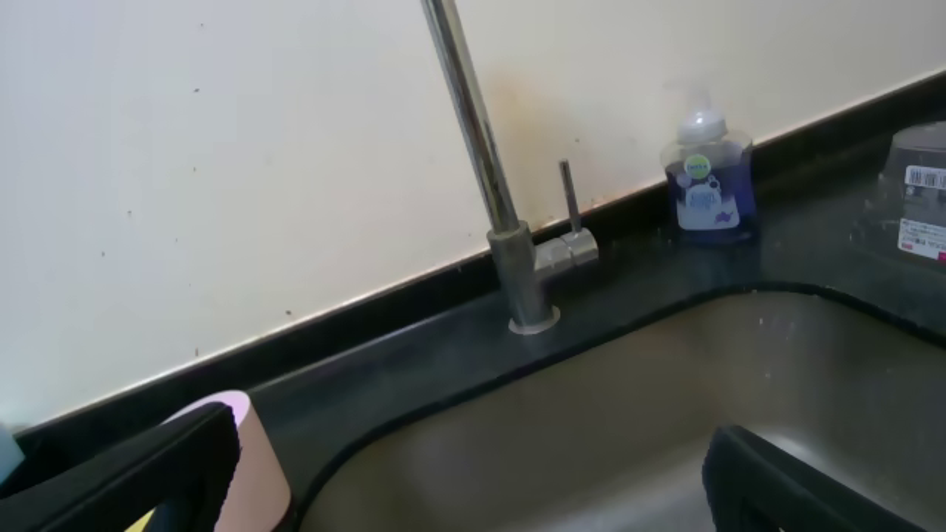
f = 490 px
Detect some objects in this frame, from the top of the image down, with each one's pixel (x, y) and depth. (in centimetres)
- clear plastic container: [906, 216]; 35.4 cm
- chrome faucet: [522, 266]; 41.9 cm
- metal sink: [614, 435]; 45.0 cm

